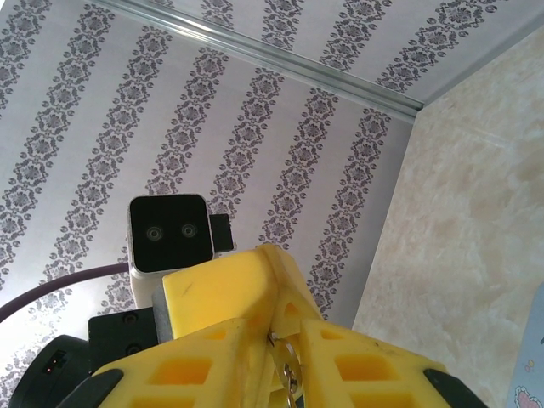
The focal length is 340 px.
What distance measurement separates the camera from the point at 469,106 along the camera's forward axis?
0.52 meters

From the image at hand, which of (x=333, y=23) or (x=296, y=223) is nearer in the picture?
(x=333, y=23)

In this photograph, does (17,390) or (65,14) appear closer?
(17,390)

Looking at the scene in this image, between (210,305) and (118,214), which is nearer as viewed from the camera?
(210,305)

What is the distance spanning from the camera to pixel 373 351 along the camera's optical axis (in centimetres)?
7.1

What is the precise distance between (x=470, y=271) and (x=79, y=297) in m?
0.72

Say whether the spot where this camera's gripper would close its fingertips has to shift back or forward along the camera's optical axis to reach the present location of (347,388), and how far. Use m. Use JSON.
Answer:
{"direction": "back", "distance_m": 0.035}

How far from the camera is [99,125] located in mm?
725

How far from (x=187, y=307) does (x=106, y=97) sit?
2.517ft

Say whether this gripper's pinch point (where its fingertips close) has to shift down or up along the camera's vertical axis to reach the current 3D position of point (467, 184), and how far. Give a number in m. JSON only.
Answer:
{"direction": "up", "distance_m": 0.068}

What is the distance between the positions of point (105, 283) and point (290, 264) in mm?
709

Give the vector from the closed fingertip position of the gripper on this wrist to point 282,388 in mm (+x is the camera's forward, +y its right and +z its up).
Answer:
(20, 3, -26)

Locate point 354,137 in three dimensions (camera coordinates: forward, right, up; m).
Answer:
(0.774, 0.191, 0.163)

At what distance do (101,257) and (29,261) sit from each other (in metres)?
0.15

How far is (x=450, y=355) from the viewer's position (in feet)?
1.24

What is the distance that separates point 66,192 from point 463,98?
78.8 centimetres

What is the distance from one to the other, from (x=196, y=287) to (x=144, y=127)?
0.71 metres

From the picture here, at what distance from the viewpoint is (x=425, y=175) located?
0.59 metres

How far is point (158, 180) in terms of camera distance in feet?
2.39

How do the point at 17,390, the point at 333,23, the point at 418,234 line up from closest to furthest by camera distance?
the point at 17,390, the point at 418,234, the point at 333,23

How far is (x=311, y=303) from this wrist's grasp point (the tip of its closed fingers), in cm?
1.6

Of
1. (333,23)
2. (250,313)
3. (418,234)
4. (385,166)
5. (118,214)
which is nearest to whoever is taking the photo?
(250,313)

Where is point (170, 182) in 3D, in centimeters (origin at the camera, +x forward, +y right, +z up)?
(73.1, -22.2, 5.5)

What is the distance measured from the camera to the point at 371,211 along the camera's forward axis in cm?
76.1

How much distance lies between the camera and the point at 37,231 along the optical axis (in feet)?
2.30

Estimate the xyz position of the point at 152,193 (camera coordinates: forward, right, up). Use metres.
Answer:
(0.725, -0.260, 0.031)

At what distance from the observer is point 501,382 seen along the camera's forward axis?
305mm
